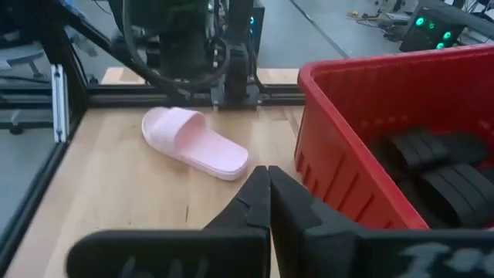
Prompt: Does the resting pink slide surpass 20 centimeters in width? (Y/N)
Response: N

